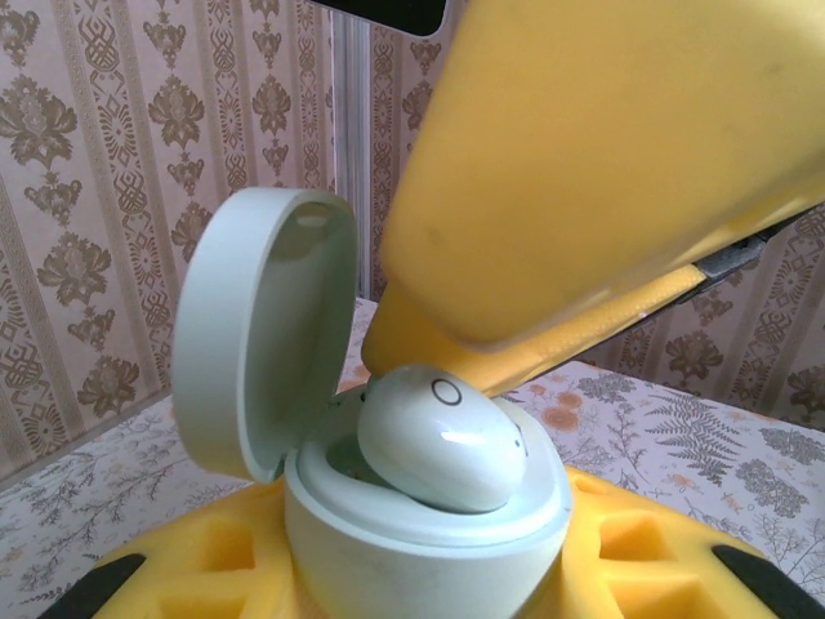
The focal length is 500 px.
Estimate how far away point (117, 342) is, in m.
0.55
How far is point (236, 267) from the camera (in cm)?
5.1
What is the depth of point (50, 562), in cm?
38.1
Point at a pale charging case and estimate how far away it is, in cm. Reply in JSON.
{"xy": [413, 542], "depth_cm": 5.2}
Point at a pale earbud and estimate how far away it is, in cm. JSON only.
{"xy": [438, 439], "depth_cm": 5.5}
